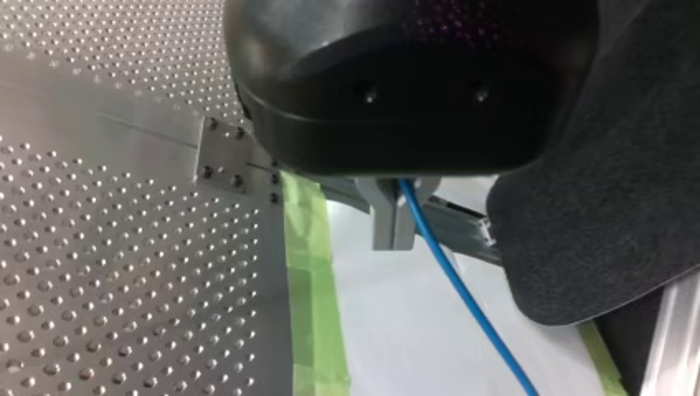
| viewer distance to point (430, 297) | 55.2 cm. |
| point (240, 334) z distance from camera | 40.1 cm. |
| estimated depth of point (124, 98) | 51.6 cm. |
| point (629, 271) depth | 52.5 cm. |
| camera range to point (264, 299) | 43.6 cm. |
| point (540, 353) depth (from camera) | 58.9 cm. |
| estimated depth of point (611, 202) | 57.3 cm. |
| dist point (240, 334) to point (629, 271) | 40.0 cm. |
